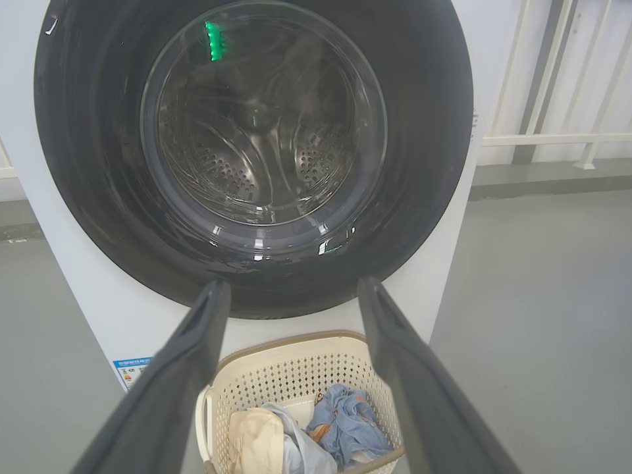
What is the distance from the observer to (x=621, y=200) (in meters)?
1.348

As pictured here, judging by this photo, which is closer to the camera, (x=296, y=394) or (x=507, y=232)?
(x=296, y=394)

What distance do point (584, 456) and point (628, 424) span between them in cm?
12.2

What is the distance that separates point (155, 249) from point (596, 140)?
1745 mm

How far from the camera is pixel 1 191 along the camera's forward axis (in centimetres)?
109.6

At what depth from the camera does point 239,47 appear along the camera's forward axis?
35.9 cm

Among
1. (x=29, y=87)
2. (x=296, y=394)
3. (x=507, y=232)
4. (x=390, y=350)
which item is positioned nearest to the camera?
(x=390, y=350)

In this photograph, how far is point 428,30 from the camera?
1.081 ft

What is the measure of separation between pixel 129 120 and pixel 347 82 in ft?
0.855

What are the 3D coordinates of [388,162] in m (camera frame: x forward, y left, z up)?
(0.428, -0.094, 0.097)

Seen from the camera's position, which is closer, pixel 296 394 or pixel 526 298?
pixel 296 394

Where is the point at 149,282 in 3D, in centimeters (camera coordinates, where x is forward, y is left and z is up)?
(42.4, 22.2, -6.1)

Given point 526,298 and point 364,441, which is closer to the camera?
point 364,441

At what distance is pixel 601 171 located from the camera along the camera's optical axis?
140.1 cm

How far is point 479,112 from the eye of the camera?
1.414ft

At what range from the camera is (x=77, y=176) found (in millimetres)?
346

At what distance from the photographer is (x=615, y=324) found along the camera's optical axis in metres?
0.760

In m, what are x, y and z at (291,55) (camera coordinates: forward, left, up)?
(0.380, 0.029, 0.216)

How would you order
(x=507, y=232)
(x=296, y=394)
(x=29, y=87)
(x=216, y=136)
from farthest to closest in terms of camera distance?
(x=507, y=232)
(x=296, y=394)
(x=216, y=136)
(x=29, y=87)

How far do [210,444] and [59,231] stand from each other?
33.7 centimetres

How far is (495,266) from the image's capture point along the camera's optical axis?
0.978 metres

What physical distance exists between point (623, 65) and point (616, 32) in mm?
125

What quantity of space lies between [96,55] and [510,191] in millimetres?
1531
